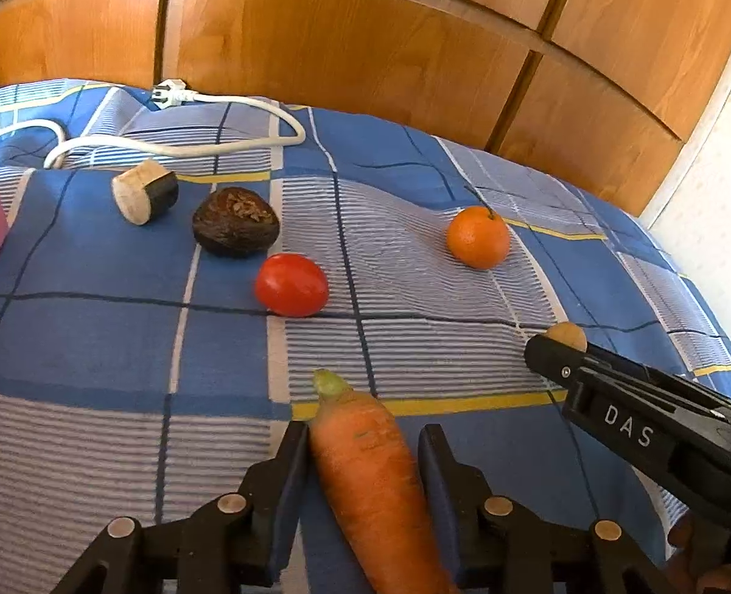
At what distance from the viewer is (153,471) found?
9.6 cm

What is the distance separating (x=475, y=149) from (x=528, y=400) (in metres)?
0.319

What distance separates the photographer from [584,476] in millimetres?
135

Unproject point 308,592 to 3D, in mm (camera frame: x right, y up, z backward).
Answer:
(-17, -85, -83)

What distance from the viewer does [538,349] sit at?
0.169 metres

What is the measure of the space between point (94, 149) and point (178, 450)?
0.681ft

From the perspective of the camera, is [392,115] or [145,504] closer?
[145,504]

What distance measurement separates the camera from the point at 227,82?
315 millimetres

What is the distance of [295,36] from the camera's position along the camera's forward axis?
0.297 meters

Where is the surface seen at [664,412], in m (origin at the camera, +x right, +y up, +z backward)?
(0.085, -0.030, -0.077)

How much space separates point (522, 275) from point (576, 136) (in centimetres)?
34.5

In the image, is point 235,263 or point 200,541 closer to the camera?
point 200,541

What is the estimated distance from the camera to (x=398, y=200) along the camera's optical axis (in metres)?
0.245

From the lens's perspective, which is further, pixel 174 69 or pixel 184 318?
pixel 174 69

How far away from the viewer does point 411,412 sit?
140mm

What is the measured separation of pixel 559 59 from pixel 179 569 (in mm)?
525

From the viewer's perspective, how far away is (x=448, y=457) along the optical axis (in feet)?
0.302
